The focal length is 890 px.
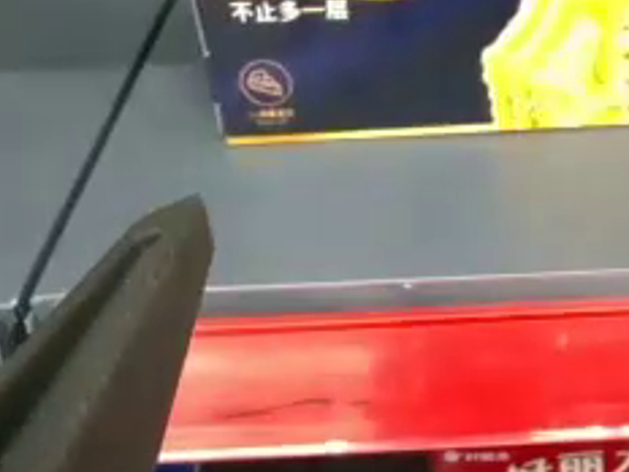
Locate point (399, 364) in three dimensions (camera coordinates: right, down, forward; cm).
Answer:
(2.5, 3.7, 25.4)

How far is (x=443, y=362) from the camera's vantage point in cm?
25.3

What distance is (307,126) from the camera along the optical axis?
33.0cm

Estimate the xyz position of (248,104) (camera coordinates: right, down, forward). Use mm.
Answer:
(-22, -47, 326)

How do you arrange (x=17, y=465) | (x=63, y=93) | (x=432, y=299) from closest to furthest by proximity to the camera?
(x=17, y=465) → (x=432, y=299) → (x=63, y=93)

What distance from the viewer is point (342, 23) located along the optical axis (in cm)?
30.6

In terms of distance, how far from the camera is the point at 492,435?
256mm

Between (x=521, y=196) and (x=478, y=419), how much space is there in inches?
3.02

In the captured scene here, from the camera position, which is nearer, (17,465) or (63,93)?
(17,465)

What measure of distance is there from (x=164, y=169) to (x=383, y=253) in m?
0.09

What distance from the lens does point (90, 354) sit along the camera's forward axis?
0.10 metres

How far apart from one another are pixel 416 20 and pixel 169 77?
0.12 m

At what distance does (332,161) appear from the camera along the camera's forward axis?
0.32 m

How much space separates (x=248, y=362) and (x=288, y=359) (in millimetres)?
12

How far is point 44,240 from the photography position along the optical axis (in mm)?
297

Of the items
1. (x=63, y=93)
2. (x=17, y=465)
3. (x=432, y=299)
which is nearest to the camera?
(x=17, y=465)

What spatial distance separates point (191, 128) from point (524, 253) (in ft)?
0.46

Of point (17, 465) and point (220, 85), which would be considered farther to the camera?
point (220, 85)

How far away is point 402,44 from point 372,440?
0.448ft

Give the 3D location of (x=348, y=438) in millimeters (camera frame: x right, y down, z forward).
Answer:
(11, 60, 263)

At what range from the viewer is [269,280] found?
26.4 cm

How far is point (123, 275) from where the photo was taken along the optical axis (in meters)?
0.11
